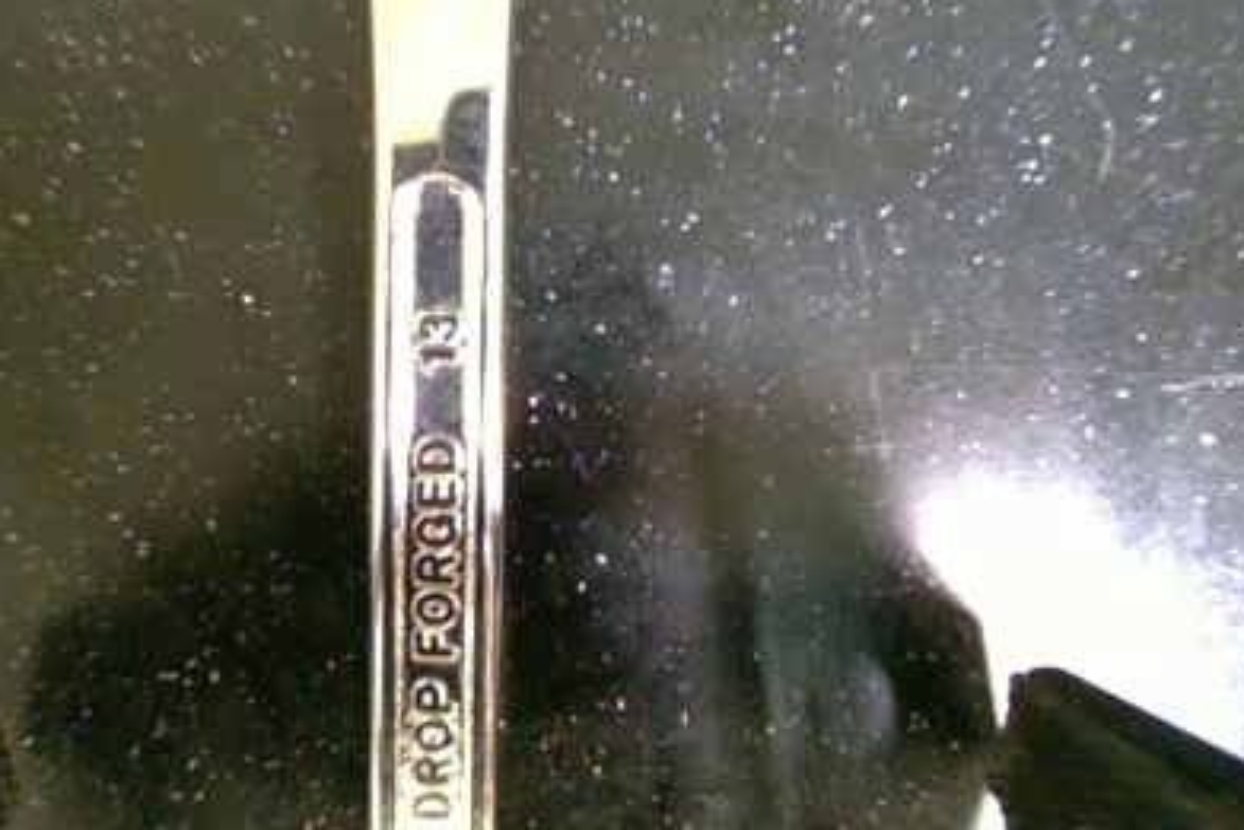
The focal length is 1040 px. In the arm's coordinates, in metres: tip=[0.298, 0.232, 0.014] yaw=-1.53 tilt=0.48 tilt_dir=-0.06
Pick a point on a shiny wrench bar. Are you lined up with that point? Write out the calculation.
Shiny wrench bar: at (443, 427)
Going straight down, the gripper lands at: (481, 725)
Error right in the picture ~ -0.004 m
Error up in the picture ~ 0.029 m
Picture right, in the arm's axes = (cos(yaw), sin(yaw)) = (cos(-1.53), sin(-1.53)) = (0.041, -0.999)
Picture up, in the arm's axes = (-sin(yaw), cos(yaw)) = (0.999, 0.041)
Move = error right * picture right + error up * picture up = -0.004 * (0.041, -0.999) + 0.029 * (0.999, 0.041) = (0.029, 0.005) m
Goal = tip + move = (0.298, 0.232) + (0.029, 0.005) = (0.327, 0.237) m
Distance to move = sqrt(0.029**2 + 0.005**2) = 0.029 m
Lined up (within 0.02 m)? 0.029 >= 0.02, so no
